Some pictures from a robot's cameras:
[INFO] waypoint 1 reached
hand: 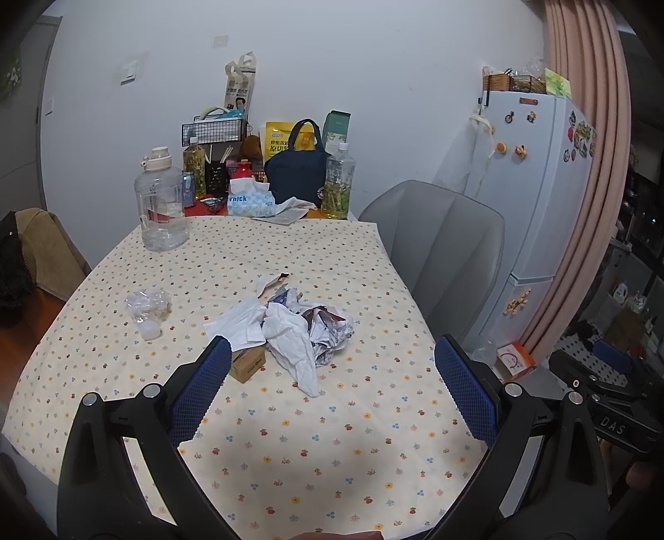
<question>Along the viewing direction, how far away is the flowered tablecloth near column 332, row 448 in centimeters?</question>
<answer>20.7 centimetres</answer>
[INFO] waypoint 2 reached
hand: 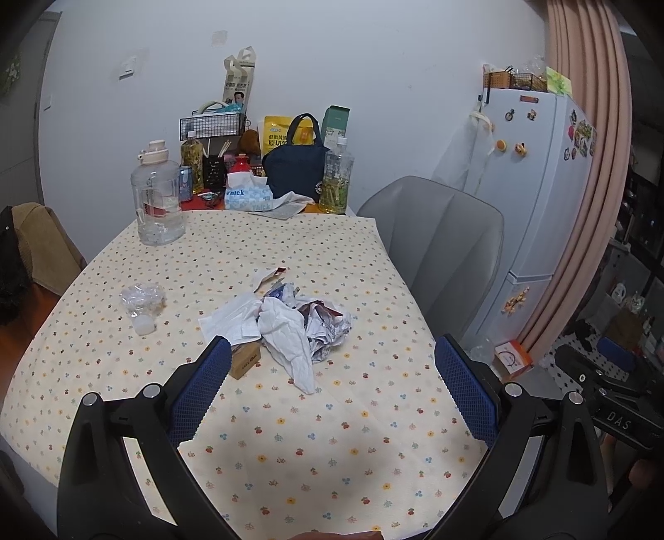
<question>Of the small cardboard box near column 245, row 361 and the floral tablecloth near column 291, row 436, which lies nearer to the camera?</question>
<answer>The floral tablecloth</answer>
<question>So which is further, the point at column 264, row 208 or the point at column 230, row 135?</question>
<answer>The point at column 230, row 135</answer>
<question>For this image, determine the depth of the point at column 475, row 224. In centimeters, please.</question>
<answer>61.0 centimetres</answer>
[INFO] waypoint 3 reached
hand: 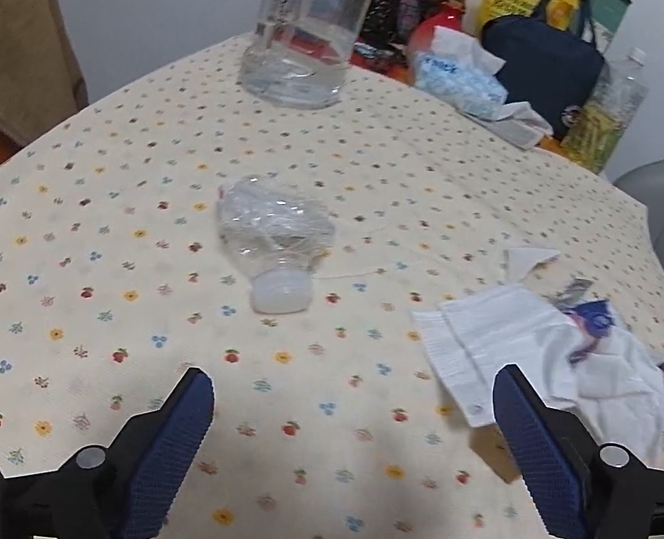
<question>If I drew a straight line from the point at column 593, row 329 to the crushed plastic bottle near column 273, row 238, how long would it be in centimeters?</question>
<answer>20.7 centimetres</answer>
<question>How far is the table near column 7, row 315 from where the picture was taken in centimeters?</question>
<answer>17.3 centimetres</answer>
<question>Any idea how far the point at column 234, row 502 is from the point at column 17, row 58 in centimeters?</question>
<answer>49.9 centimetres</answer>
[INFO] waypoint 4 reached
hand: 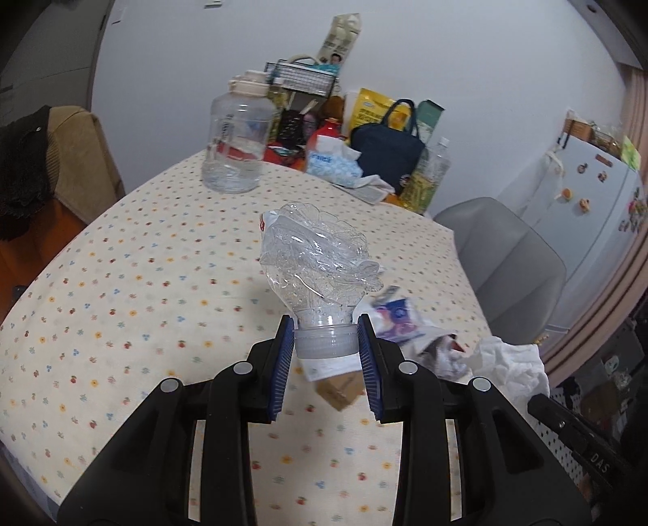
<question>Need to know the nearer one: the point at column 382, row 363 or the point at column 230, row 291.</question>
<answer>The point at column 382, row 363</answer>
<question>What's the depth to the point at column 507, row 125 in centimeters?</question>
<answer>79.4 centimetres</answer>
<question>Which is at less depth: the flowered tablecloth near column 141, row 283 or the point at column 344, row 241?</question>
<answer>The point at column 344, row 241</answer>
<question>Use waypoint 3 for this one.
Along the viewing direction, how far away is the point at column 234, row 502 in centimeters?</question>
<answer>15.2 centimetres</answer>
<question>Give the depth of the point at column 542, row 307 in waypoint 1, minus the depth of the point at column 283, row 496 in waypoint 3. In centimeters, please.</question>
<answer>92.7 centimetres</answer>
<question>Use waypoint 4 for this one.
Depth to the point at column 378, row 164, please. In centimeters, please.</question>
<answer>67.0 centimetres</answer>
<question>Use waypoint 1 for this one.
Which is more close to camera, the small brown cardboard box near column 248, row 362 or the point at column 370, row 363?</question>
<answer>The small brown cardboard box near column 248, row 362</answer>
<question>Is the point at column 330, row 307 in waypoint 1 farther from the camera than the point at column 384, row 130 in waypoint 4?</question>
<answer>No</answer>
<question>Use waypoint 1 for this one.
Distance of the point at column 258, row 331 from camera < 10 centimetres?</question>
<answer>No</answer>
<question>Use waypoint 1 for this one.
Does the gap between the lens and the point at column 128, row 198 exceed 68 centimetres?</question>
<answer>Yes</answer>
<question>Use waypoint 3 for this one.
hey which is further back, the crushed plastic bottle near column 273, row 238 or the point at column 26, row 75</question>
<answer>The point at column 26, row 75</answer>
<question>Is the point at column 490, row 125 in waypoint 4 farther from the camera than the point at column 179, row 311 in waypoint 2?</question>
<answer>Yes</answer>
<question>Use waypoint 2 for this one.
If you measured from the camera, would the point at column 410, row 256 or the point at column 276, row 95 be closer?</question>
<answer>The point at column 410, row 256</answer>
